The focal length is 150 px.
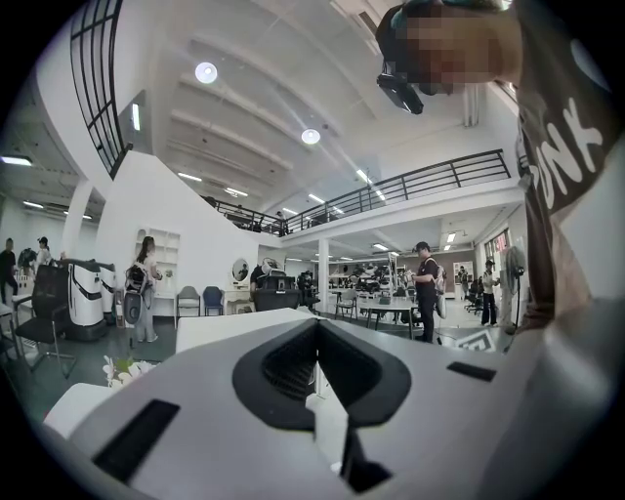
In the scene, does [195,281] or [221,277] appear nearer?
[195,281]

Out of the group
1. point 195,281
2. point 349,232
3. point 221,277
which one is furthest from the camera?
point 349,232

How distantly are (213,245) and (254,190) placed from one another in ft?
14.75

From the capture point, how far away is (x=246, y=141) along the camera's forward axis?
4.04 m

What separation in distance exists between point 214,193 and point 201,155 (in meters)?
2.36

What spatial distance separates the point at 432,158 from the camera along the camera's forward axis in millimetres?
2910

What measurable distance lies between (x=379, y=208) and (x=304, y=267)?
441.1 centimetres

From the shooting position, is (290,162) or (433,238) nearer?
(433,238)

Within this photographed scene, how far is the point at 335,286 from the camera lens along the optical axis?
4.42m

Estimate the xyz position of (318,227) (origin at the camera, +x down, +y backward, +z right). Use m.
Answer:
(-0.699, -4.584, 0.157)

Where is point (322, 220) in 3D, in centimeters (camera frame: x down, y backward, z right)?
(-101.3, -506.1, 31.0)

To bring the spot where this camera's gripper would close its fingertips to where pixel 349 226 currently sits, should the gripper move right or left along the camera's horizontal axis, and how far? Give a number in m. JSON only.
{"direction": "right", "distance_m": 0.970}

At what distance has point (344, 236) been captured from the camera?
172.17 inches

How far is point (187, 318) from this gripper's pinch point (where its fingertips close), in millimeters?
535

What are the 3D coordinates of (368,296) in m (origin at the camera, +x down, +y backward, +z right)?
(1.176, -3.448, 1.362)

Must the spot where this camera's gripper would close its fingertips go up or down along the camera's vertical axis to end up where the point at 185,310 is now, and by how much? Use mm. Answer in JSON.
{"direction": "down", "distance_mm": 1236}

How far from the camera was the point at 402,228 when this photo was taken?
11.443 feet

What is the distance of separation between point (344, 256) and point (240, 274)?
345.9 cm

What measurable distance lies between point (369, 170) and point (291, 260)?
4913 millimetres

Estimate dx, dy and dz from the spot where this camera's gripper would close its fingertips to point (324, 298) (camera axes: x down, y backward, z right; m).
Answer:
(1.321, -3.877, 0.295)

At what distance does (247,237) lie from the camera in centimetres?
394.9

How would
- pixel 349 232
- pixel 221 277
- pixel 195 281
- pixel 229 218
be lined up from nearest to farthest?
pixel 195 281 < pixel 221 277 < pixel 349 232 < pixel 229 218

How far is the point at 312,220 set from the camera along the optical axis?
5189 mm

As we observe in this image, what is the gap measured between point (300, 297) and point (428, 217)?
3.06 m

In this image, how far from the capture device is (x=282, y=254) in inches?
244.08

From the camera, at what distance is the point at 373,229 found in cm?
359.3

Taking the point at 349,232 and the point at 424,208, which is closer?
the point at 424,208
